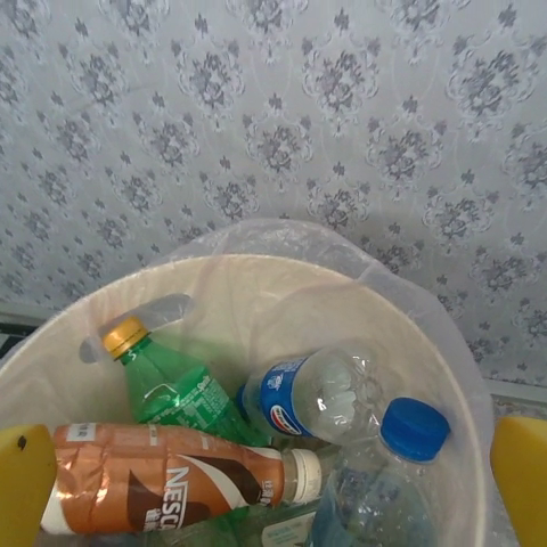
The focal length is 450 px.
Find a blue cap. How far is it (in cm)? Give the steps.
Location: (414, 427)
Edge pixels: (400, 456), (426, 404)
Size in pixels = sqrt((426 - 400)**2 + (456 - 404)**2) = 58 px
Real size ~ 3.1 cm
Depth = focal length * real size / size in pixels = 450 * 3.1 / 58 = 24.1 cm
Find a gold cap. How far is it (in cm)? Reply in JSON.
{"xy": [125, 336], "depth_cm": 30.7}
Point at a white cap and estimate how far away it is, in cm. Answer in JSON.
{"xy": [302, 476], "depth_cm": 27.9}
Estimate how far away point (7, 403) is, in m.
0.256
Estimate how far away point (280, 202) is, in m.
0.471
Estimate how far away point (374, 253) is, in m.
0.487
